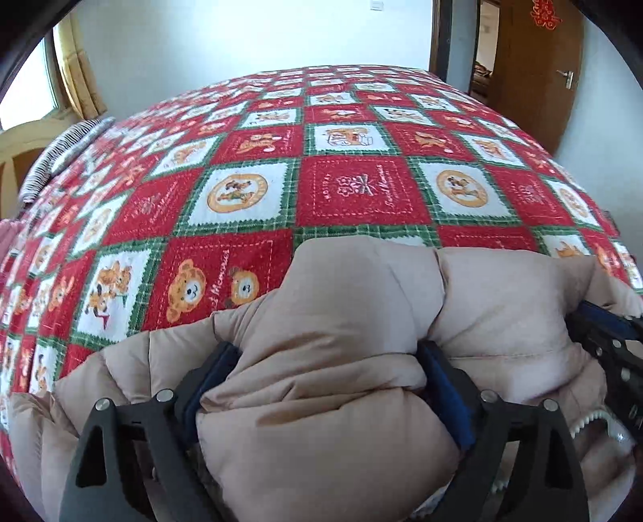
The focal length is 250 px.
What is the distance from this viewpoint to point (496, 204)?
0.17 metres

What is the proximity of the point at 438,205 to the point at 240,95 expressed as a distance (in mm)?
520

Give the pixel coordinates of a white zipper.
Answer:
(620, 435)

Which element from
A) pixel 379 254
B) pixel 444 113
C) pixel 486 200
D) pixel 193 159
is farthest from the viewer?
pixel 444 113

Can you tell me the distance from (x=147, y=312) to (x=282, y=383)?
0.375 feet

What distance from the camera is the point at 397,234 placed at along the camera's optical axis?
0.492 ft

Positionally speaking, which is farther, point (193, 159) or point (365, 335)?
point (193, 159)

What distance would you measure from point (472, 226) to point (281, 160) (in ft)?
0.55

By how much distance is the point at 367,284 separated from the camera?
0.274 feet

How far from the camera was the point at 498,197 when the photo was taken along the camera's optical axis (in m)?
0.17

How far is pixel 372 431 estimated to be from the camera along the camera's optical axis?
0.180 ft

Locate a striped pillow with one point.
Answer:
(44,163)

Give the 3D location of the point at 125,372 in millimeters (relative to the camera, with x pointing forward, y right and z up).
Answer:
(83, -94, -45)

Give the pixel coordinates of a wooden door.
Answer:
(534, 68)

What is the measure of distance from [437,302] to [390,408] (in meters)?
0.05

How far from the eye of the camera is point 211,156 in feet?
0.72

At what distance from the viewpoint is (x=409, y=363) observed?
73 millimetres

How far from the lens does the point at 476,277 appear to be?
9.5 cm

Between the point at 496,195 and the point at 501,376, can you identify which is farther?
the point at 496,195

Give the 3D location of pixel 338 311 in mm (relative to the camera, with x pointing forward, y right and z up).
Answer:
(76, 4, -11)
